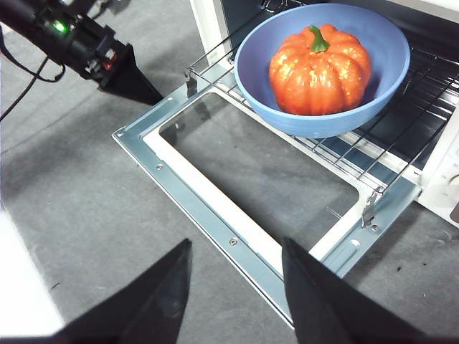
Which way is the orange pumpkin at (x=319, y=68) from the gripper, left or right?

right

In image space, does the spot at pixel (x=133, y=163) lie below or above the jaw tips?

above

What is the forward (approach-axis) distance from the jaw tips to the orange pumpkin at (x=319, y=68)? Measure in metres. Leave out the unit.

0.153

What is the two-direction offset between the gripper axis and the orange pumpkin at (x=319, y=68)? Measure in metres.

right 0.063, up 0.056

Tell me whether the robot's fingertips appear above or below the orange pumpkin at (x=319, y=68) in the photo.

below

